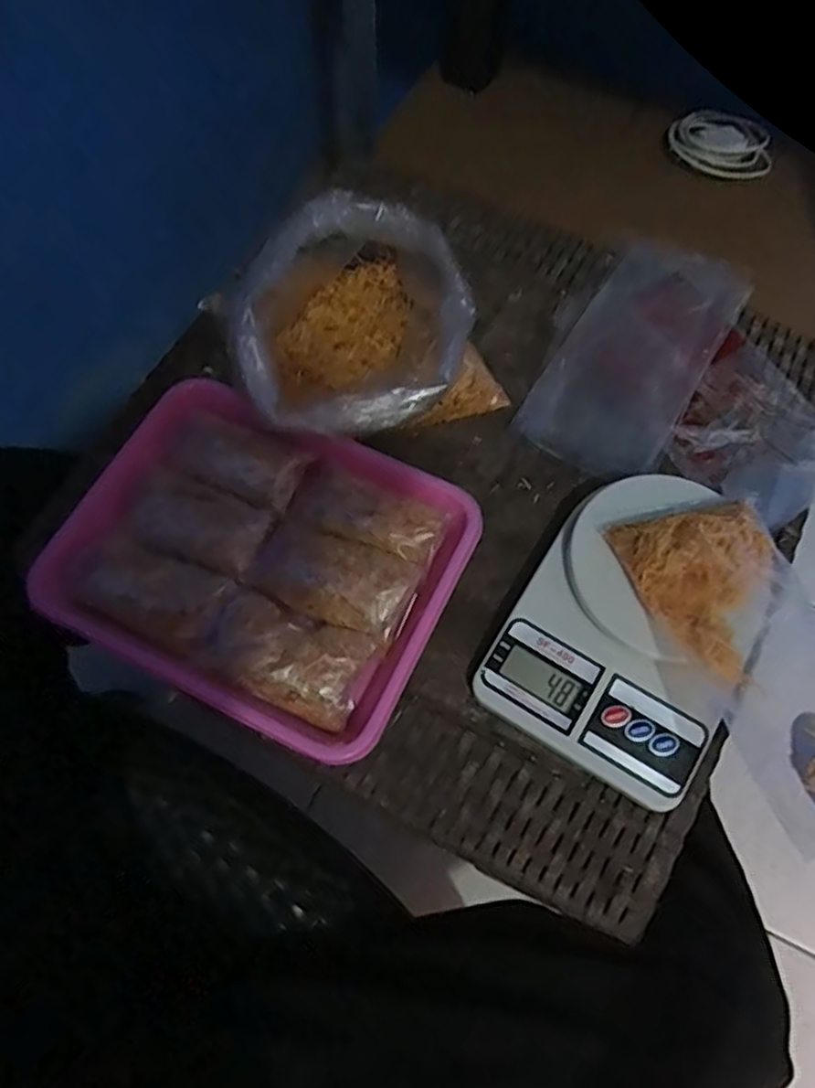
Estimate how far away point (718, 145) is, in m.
0.76
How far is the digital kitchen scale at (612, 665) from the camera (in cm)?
39.0
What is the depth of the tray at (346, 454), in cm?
40.9
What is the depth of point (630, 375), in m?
0.48
